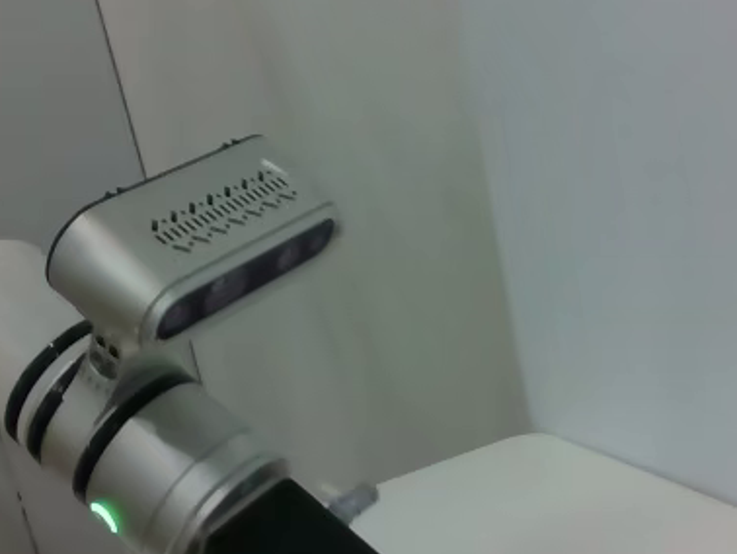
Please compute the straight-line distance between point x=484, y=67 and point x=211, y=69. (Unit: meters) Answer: The distance is about 0.91 metres.
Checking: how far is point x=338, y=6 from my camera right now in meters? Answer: I'd say 1.31 metres.
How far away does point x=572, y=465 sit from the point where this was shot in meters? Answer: That's 0.82 metres.
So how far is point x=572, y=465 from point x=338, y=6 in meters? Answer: 0.67 metres or so.
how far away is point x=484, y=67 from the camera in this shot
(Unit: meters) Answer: The depth is 0.84 metres.
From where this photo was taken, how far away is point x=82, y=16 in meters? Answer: It's about 1.96 metres away.
